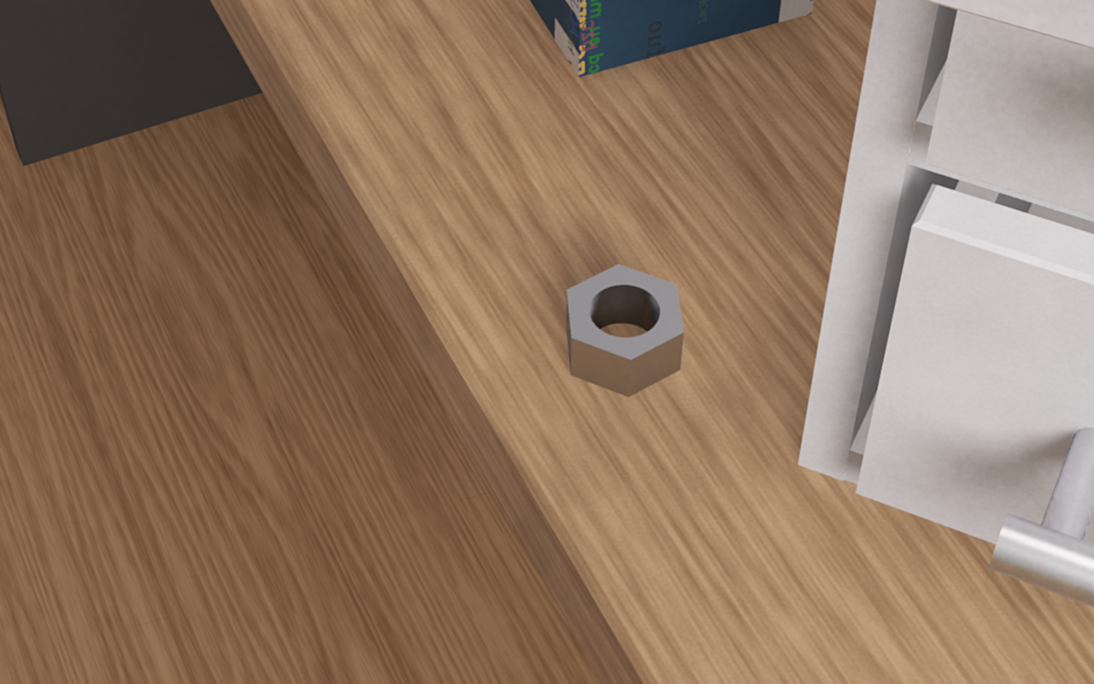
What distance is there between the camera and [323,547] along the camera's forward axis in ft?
3.83

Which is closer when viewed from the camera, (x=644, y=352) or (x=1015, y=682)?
(x=1015, y=682)

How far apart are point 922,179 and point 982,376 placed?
0.139ft

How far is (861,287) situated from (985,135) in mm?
62

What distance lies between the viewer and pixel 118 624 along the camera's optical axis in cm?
112.9

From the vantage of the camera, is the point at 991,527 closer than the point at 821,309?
Yes

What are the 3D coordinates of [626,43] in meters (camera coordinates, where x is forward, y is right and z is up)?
(0.510, 0.021, 0.080)

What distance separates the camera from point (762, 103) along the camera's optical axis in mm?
507

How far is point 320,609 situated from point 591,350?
2.406ft

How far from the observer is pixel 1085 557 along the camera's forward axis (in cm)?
34.1

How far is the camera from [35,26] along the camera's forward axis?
1303 mm

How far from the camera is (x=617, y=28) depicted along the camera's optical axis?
505 millimetres

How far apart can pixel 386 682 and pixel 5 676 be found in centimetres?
22.0

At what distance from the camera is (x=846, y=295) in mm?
384

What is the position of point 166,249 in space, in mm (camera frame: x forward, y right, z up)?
(1329, -264, 64)

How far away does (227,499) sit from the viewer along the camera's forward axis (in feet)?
3.90

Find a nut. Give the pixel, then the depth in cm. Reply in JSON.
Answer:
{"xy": [627, 306], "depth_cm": 45.1}

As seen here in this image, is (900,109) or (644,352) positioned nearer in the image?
(900,109)
